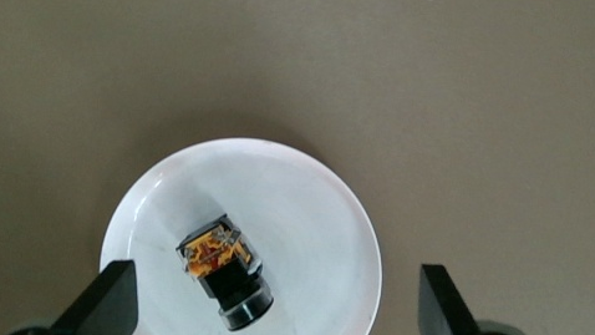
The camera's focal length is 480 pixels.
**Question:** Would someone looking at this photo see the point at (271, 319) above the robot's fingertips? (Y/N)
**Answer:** N

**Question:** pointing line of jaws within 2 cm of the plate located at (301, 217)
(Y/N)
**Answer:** N

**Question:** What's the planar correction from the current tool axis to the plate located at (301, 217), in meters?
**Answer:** 0.004 m to the right, then 0.039 m down

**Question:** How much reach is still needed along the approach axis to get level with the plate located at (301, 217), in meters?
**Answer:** 0.161 m

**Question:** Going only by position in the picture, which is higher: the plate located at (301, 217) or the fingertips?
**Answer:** the plate located at (301, 217)

